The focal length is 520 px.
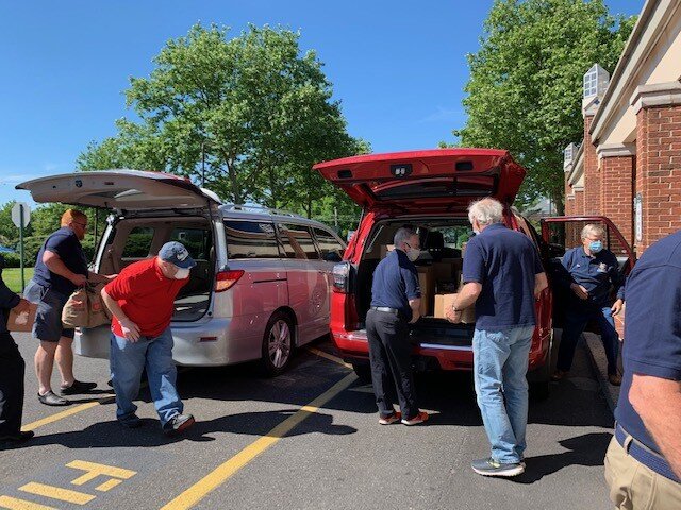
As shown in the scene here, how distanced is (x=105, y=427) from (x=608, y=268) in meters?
4.84

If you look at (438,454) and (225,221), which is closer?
(438,454)

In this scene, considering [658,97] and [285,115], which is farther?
[285,115]

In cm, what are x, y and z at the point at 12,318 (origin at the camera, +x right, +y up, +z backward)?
(-257, -49, -407)

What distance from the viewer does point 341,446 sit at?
3863 millimetres

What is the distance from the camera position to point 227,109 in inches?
974

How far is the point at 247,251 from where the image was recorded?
17.3ft

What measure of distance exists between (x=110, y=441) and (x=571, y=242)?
10.0 meters

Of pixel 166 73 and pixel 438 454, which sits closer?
pixel 438 454

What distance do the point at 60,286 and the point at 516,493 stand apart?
4.17 meters

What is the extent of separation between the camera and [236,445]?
3.90 metres

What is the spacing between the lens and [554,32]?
2314 centimetres

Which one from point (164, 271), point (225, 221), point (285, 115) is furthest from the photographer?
point (285, 115)

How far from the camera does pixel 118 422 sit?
14.3 ft

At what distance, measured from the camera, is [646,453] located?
4.96 ft

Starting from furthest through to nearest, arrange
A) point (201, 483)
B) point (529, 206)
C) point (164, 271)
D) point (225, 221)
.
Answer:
point (529, 206)
point (225, 221)
point (164, 271)
point (201, 483)

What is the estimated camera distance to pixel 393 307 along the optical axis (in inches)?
164

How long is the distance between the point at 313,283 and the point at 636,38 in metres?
6.25

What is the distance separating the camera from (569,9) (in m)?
23.8

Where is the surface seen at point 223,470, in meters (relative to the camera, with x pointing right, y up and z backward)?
(-0.78, -1.44, -3.49)

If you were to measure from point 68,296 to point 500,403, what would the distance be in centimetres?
393

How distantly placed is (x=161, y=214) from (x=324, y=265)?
2.25m

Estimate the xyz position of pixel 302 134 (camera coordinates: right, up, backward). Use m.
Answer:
(-1.83, 5.86, -25.25)
